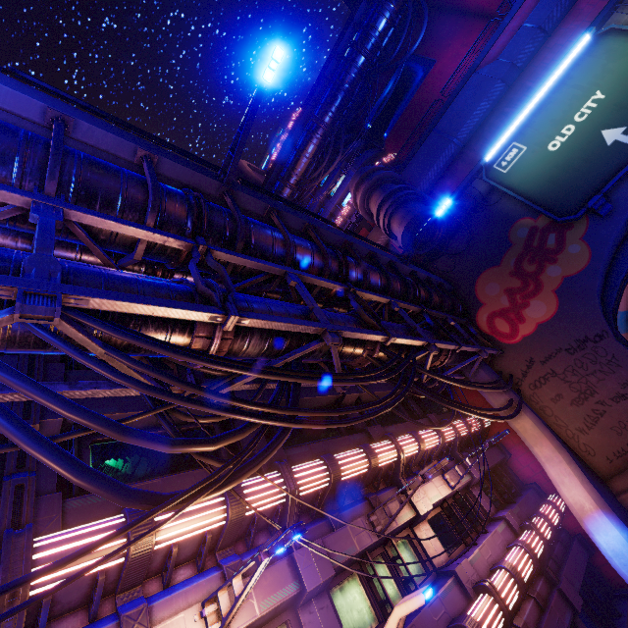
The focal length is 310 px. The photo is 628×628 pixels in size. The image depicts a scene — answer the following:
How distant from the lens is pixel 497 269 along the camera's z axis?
17062 millimetres

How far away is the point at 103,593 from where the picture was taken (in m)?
5.29

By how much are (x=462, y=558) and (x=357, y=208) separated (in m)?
19.6

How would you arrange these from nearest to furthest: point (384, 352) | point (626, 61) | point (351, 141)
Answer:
point (384, 352) < point (626, 61) < point (351, 141)

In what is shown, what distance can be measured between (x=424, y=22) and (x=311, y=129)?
1459 cm

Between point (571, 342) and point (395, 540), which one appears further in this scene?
point (571, 342)

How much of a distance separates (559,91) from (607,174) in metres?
5.16

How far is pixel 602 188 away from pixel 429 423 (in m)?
12.9

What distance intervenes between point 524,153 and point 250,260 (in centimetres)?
1673

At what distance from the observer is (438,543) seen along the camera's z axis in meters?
10.3

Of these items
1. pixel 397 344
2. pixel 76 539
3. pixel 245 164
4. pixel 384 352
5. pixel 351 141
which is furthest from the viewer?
pixel 245 164

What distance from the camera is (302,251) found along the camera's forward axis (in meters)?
9.15

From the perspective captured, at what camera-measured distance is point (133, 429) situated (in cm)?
426

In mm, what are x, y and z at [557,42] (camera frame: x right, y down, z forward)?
(14087, -15675, 18141)

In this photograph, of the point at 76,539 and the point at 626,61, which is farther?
the point at 626,61

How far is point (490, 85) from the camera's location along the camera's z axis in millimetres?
20031

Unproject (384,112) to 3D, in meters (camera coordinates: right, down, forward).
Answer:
(8.50, -24.44, 38.06)

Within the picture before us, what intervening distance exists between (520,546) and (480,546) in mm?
1677

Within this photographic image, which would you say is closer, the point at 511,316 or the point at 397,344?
the point at 397,344

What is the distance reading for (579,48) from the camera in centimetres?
1472

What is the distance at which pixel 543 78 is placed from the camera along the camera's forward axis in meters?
18.5

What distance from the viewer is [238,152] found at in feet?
26.3

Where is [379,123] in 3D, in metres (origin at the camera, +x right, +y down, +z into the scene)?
(7.98, -23.34, 38.41)
